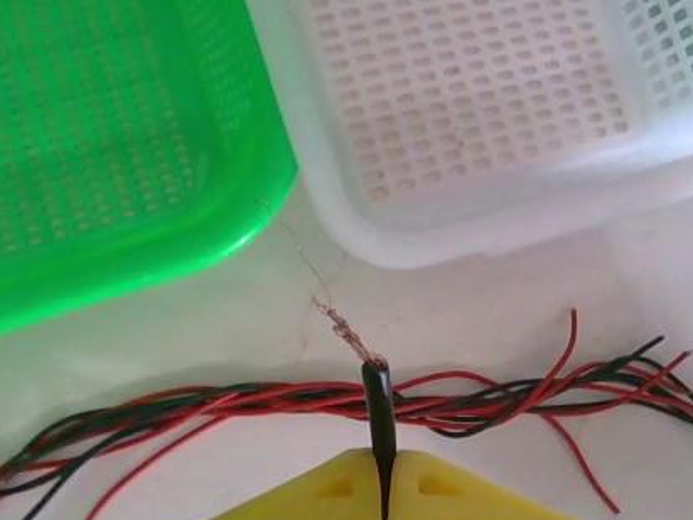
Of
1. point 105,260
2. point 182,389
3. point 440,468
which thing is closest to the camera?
point 440,468

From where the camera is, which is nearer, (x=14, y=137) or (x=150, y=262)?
(x=150, y=262)

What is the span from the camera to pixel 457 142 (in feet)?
1.229

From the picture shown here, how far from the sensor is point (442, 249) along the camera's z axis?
26.5 cm

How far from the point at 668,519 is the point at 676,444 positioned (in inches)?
1.64

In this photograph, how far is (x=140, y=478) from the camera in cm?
33.4

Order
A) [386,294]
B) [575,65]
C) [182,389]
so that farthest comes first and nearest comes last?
[575,65], [386,294], [182,389]

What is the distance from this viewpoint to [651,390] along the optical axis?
1.240 ft

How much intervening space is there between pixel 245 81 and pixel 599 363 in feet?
0.814

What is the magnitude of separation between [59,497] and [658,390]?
0.326m

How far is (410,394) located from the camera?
0.359 meters

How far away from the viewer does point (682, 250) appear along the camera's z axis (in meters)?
0.395

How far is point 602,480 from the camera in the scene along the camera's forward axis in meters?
0.369

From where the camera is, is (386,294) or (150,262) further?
(386,294)

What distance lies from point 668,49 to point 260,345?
28.6 centimetres

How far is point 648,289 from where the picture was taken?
38.8cm

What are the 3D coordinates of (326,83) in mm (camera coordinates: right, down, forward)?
(-11, -97, 364)

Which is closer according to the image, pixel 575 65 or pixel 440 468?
pixel 440 468

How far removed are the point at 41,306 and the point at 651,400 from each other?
32.2 centimetres

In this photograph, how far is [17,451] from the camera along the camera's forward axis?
0.327 meters

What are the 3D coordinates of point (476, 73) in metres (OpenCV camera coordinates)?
(0.076, -0.109, 0.382)

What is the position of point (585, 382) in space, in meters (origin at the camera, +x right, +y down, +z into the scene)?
(0.135, 0.069, 0.368)

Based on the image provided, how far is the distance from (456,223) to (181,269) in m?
0.110
